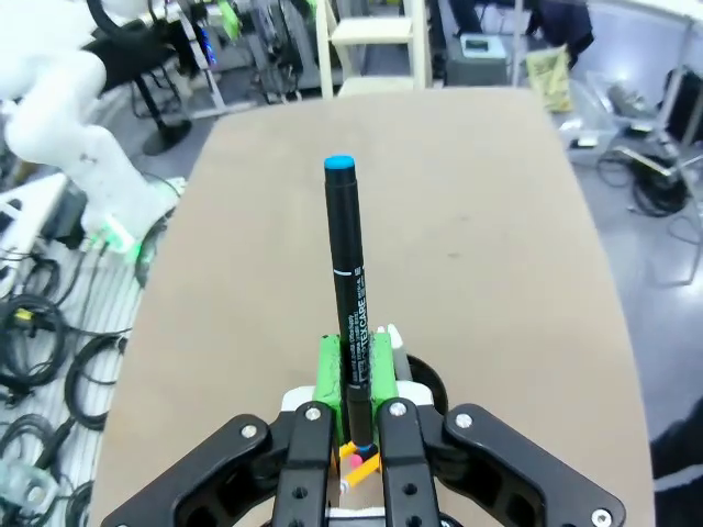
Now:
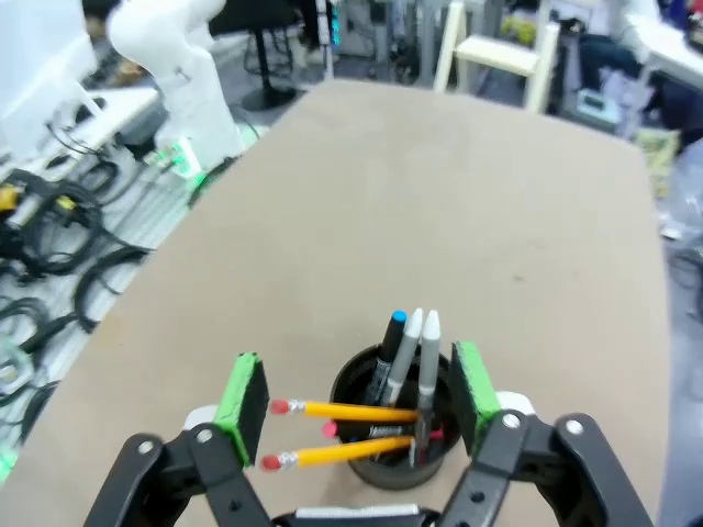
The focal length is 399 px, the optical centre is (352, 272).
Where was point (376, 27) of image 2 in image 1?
[247, 37]
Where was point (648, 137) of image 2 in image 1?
[538, 59]
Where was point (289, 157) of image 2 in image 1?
[214, 208]
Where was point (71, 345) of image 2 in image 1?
[81, 445]
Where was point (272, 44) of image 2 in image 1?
[154, 83]
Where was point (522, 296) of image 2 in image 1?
[461, 269]
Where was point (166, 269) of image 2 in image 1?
[145, 351]
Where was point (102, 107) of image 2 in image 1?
[20, 207]
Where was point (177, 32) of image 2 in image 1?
[71, 121]
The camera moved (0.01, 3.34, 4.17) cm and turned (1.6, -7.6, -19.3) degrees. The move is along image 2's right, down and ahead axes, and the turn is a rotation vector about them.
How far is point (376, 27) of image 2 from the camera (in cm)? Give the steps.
In image 1: (247, 37)
Lens distortion: too large to triangulate
Depth by eye ≈ 208.6 cm
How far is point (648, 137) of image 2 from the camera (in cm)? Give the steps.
In image 1: (538, 59)
Lens distortion: too large to triangulate
Depth by eye ≈ 146.5 cm
